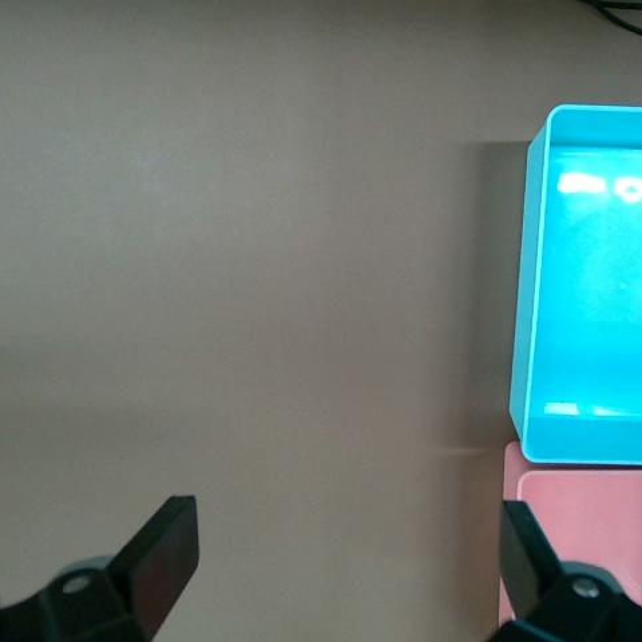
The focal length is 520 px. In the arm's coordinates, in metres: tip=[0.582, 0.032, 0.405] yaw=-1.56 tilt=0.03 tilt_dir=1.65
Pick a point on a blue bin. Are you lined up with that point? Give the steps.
Blue bin: at (530, 296)
Going straight down, the gripper lands at: (383, 334)
Gap right in the image ~ 0.138 m
Gap up in the image ~ 0.046 m
Image right, in the arm's axes = (cos(yaw), sin(yaw)) = (cos(-1.56), sin(-1.56)) = (0.011, -1.000)
Image up, in the arm's axes = (-sin(yaw), cos(yaw)) = (1.000, 0.011)
Move = gap right * image right + gap up * image up = 0.138 * (0.011, -1.000) + 0.046 * (1.000, 0.011) = (0.048, -0.137) m
Target = tip + move = (0.582, 0.032) + (0.048, -0.137) = (0.630, -0.105) m
Distance to move = sqrt(0.048**2 + (-0.137)**2) = 0.145 m
Lined up (within 0.02 m)? 0.145 >= 0.02, so no
